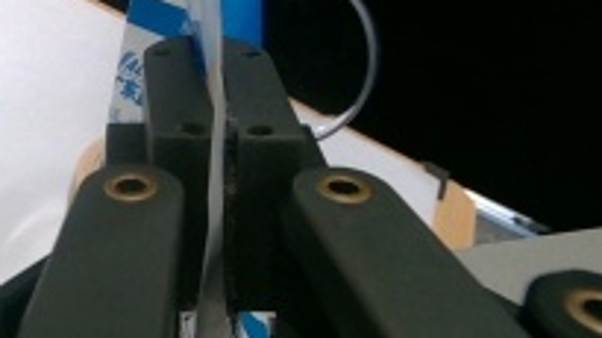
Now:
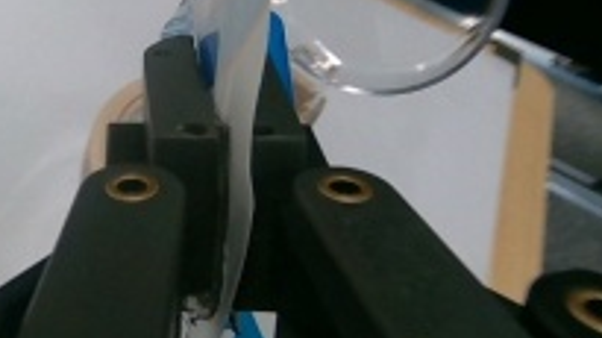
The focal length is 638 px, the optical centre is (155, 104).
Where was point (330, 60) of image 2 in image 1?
hidden
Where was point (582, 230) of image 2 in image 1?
out of view
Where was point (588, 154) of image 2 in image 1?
hidden
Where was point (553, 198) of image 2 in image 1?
out of view
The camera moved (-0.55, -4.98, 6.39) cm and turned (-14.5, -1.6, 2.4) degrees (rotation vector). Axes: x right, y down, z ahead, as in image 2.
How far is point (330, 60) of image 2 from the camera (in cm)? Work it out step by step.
Same point in image 1: hidden, so can't triangulate
Depth ≈ 22.0 cm
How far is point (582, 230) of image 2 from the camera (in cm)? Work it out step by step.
Same point in image 1: out of view, so can't triangulate
Depth ≈ 120.2 cm
